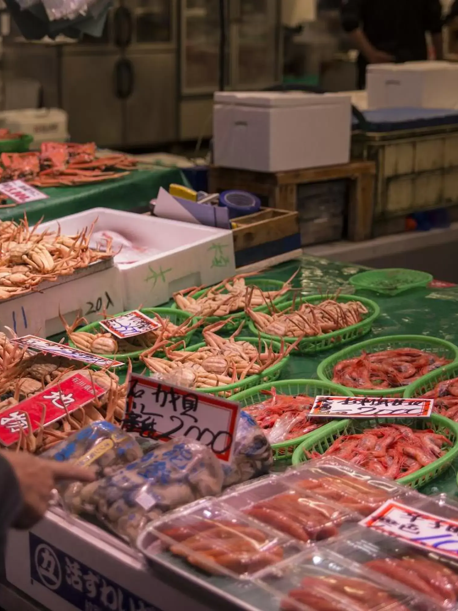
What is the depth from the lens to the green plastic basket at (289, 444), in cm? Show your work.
Edges: (272, 451), (350, 393)
Actual size parallel to the image plane ≈ 26.5 cm
Size in pixels = sqrt((350 - 272)^2 + (451 - 393)^2) = 97 px
Focal length ≈ 900 px
Depth = focal length * actual size / size in pixels = 900 * 26.5 / 97 = 245.9 cm
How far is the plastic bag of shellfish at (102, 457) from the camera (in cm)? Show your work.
Edges: (62, 501), (135, 438)
Actual size parallel to the image plane ≈ 19.9 cm
Size in pixels = sqrt((135 - 62)^2 + (501 - 438)^2) = 96 px
Depth = focal length * actual size / size in pixels = 900 * 19.9 / 96 = 186.6 cm
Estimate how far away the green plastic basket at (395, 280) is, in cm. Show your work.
Edges: (349, 282), (433, 278)
Actual size parallel to the image plane ≈ 32.0 cm
Size in pixels = sqrt((433 - 349)^2 + (282 - 278)^2) = 84 px
Depth = focal length * actual size / size in pixels = 900 * 32.0 / 84 = 342.9 cm
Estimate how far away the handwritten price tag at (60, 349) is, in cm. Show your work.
Edges: (15, 338), (117, 366)
Actual size parallel to the image plane ≈ 28.7 cm
Size in pixels = sqrt((117 - 15)^2 + (366 - 338)^2) = 106 px
Depth = focal length * actual size / size in pixels = 900 * 28.7 / 106 = 243.7 cm
